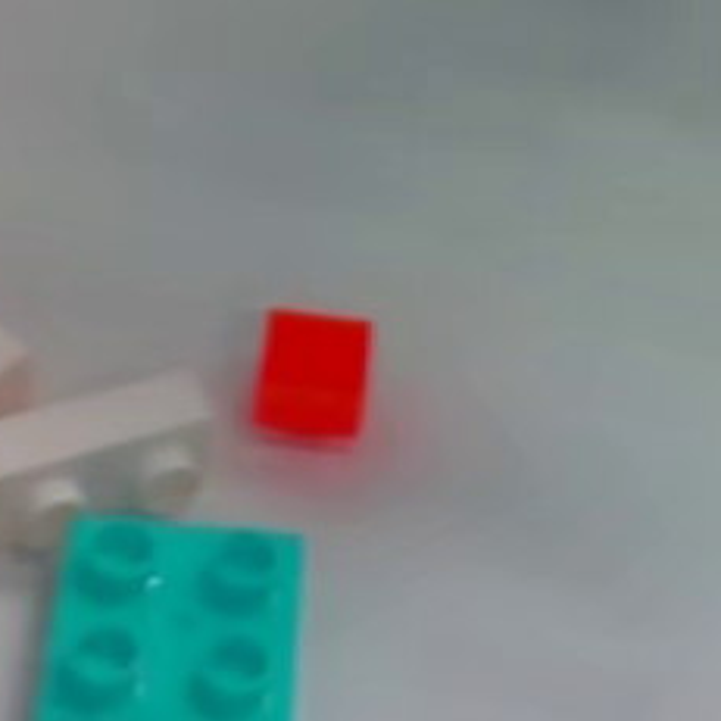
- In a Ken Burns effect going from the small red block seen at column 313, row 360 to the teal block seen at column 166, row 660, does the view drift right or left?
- left
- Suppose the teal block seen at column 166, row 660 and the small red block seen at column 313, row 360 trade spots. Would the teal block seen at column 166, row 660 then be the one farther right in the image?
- yes
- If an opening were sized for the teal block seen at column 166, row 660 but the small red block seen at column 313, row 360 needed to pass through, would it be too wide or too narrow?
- too wide
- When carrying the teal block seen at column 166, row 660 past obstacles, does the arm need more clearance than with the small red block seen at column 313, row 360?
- yes
